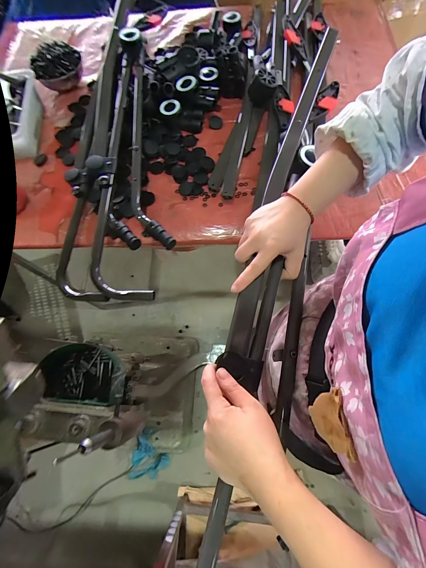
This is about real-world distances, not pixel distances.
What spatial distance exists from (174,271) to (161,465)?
889 millimetres

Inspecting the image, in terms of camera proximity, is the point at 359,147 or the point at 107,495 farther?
the point at 107,495

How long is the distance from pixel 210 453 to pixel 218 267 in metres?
1.135

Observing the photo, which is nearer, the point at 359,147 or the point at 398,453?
the point at 398,453

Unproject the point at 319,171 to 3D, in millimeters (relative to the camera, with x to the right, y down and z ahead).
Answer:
(141, -149, 343)

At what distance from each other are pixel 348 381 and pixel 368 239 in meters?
0.113

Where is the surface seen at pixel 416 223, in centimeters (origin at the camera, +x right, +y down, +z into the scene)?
(13.7, -4.1, 17.5)

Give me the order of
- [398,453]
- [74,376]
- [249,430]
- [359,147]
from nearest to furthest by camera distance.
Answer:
[398,453]
[249,430]
[359,147]
[74,376]

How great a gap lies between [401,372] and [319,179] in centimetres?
27.4

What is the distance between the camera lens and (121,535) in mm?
1060

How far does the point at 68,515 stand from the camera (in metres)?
1.126

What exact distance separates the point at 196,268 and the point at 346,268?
1.127 meters

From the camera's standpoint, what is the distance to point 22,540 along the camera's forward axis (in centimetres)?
108.1

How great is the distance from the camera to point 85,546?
106.0cm

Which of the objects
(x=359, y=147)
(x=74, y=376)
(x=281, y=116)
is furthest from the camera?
(x=281, y=116)

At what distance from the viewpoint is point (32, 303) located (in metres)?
1.446

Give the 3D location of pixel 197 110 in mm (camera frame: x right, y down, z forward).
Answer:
(-38, -432, 647)

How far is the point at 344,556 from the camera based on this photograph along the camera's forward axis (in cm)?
21.0

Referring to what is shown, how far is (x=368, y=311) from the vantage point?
0.576 ft

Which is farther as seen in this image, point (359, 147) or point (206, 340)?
point (206, 340)

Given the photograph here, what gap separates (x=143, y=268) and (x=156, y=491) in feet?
3.415

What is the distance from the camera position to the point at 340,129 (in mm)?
310

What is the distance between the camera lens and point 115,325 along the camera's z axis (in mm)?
1384
